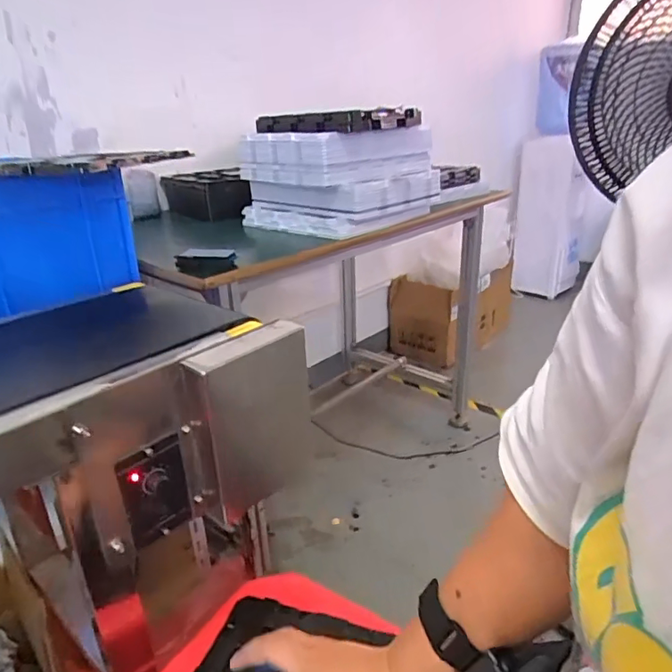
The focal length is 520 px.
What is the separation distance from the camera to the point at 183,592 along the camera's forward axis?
45.86 inches

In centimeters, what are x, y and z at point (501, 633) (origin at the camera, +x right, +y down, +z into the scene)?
(11.2, 20.1, 35.2)

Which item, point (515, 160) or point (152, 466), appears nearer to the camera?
point (152, 466)

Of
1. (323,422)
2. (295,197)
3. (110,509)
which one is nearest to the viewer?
(110,509)

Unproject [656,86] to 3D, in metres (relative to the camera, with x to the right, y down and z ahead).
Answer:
(0.433, -0.338, 0.709)

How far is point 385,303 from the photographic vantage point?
2.15 meters

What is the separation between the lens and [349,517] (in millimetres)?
1366

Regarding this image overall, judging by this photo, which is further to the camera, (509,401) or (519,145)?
(519,145)

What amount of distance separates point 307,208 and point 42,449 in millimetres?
760

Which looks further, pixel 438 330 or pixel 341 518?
pixel 438 330

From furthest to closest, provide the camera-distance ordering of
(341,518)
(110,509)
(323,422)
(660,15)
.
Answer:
(323,422), (341,518), (660,15), (110,509)

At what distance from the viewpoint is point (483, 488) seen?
1.45 metres

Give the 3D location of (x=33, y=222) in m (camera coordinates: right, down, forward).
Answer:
(-0.388, -0.146, 0.670)

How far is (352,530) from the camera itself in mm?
1328

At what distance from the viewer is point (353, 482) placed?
144.5 cm

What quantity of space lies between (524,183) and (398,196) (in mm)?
1878

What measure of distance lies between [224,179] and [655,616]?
112.5cm

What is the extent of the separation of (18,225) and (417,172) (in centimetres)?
78.7

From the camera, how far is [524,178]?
2678mm

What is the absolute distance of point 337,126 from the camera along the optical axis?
935 millimetres

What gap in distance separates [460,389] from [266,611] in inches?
50.93

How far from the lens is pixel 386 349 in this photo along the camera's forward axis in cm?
223.6

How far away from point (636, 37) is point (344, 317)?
138.0 centimetres
